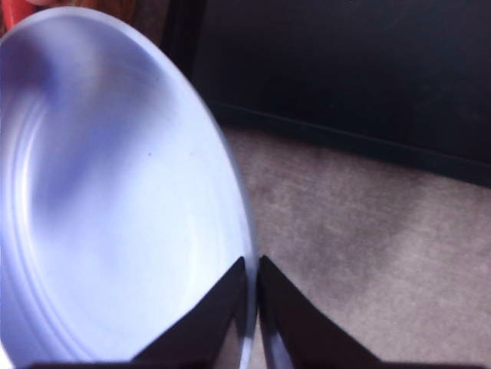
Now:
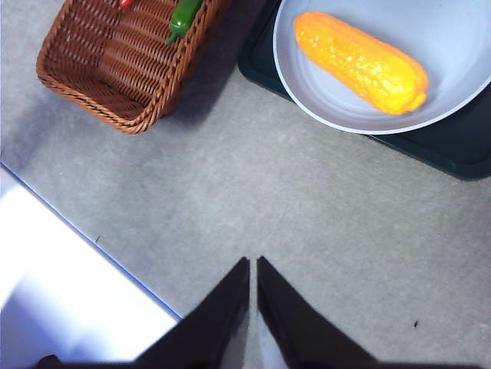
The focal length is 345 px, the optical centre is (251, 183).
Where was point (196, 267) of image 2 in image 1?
out of view
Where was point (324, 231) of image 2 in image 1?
hidden
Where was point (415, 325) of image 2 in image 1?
out of view
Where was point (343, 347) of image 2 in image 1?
on the gripper
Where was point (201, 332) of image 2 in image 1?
on the gripper
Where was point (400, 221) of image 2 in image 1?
[448, 290]
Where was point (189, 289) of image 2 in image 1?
out of view
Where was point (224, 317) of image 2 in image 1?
on the gripper
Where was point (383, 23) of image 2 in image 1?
out of view
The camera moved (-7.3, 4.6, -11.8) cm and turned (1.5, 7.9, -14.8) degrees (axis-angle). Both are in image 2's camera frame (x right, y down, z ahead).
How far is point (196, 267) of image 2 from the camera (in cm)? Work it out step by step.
Same point in image 1: out of view, so can't triangulate
Estimated depth ≈ 36.2 cm
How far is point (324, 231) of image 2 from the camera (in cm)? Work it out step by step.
Same point in image 1: hidden, so can't triangulate
Estimated depth ≈ 32.2 cm
